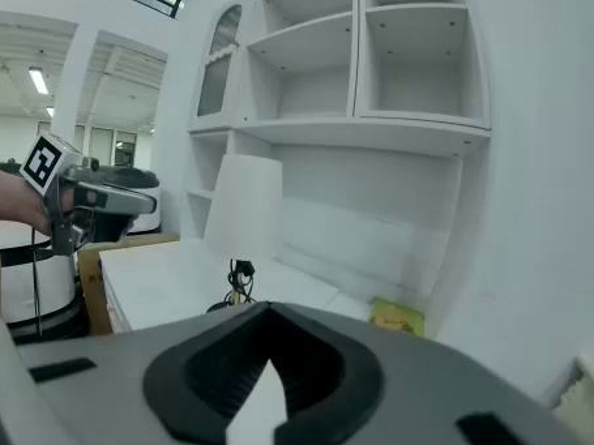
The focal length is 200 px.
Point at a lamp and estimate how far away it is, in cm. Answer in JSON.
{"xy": [246, 210], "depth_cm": 32.5}
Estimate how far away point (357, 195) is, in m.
0.66
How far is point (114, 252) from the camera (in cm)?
60.7
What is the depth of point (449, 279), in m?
0.38
